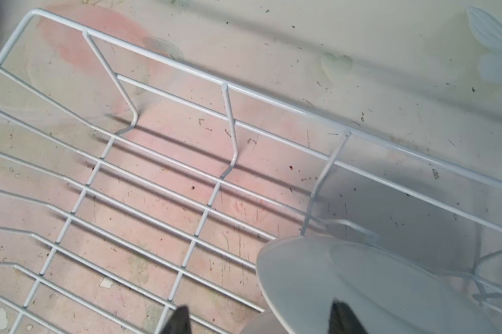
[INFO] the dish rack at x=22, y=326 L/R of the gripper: left
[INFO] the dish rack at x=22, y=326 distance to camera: 12 inches
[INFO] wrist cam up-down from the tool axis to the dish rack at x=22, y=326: down: 8 inches
